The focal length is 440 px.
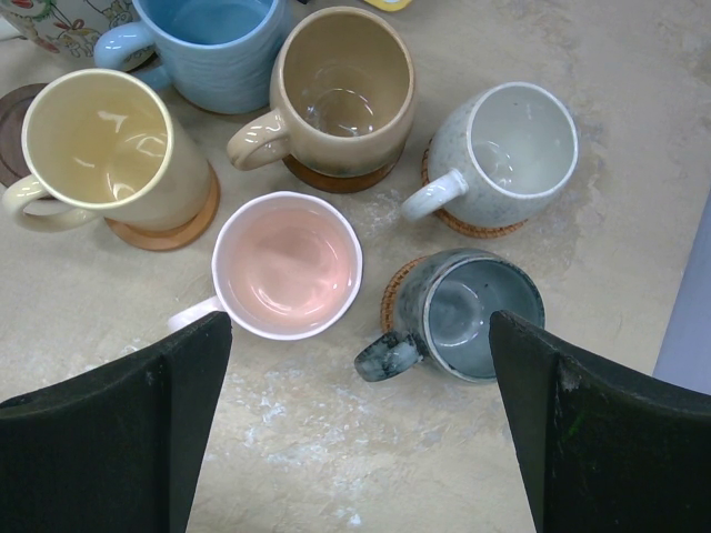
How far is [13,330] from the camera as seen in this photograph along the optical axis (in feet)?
1.073

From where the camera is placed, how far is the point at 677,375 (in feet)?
1.256

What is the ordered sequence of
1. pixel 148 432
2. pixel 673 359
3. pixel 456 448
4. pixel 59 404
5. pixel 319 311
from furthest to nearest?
pixel 673 359
pixel 456 448
pixel 319 311
pixel 148 432
pixel 59 404

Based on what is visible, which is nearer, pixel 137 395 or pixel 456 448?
pixel 137 395

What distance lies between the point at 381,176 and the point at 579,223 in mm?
182

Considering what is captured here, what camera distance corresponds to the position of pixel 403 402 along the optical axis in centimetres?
35.9

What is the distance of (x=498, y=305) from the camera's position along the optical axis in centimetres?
33.4

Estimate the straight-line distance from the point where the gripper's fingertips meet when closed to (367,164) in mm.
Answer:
170

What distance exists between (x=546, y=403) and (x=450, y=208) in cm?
22.9

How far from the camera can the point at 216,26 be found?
0.342 m

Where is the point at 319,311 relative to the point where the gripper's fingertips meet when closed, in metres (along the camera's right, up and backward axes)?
(-0.032, -0.014, -0.182)

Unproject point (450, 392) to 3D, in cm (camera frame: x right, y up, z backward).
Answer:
(7.3, -10.0, -36.3)

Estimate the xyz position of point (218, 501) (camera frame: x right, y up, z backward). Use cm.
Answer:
(-11.3, -17.9, -33.8)

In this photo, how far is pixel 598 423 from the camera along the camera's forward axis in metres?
0.081

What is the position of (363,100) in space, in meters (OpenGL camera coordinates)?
(0.001, 0.134, -0.339)

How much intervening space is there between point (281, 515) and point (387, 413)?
0.116 m

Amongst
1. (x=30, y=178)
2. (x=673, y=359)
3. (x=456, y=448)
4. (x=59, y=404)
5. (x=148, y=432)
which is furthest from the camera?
(x=673, y=359)

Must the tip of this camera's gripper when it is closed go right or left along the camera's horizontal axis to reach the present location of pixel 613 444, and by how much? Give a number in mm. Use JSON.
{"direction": "right", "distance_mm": 46}

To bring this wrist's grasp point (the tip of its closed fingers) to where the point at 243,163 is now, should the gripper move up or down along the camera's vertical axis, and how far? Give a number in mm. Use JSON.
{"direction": "up", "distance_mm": 87}

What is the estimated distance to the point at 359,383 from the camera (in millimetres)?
355

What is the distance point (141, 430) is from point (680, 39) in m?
0.528

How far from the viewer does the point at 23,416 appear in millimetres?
62

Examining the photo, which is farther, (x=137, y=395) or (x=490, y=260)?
(x=490, y=260)

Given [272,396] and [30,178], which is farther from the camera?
[272,396]

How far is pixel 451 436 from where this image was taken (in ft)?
1.188

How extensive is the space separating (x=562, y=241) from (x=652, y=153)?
12.3 centimetres

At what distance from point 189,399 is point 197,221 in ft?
0.826
